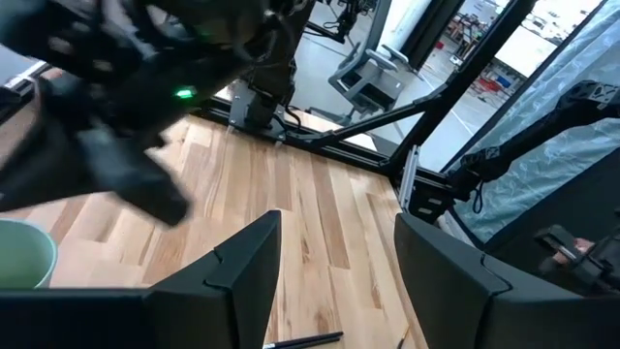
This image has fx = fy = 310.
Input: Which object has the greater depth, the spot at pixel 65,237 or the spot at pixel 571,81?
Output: The spot at pixel 571,81
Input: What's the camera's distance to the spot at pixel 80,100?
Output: 18.9 cm
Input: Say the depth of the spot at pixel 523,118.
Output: 204.2 cm
